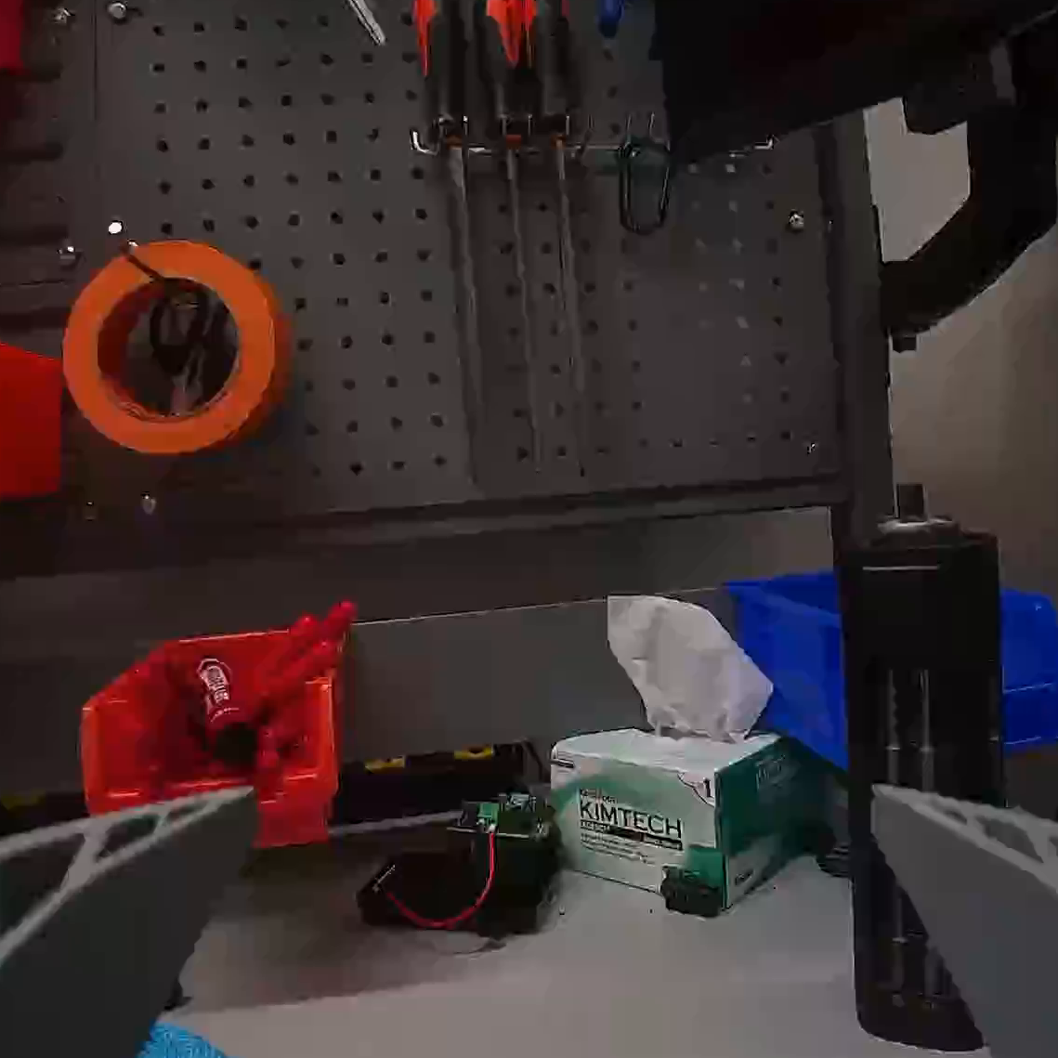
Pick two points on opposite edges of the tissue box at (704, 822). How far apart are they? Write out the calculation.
Actual size ≈ 15.5 cm
Edges: (557, 819), (820, 826)
Size in the image = sqrt((820 - 557)^2 + (826 - 819)^2) = 263 px
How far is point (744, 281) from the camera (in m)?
0.582
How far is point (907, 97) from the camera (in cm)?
33.9
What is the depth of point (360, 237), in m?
0.539
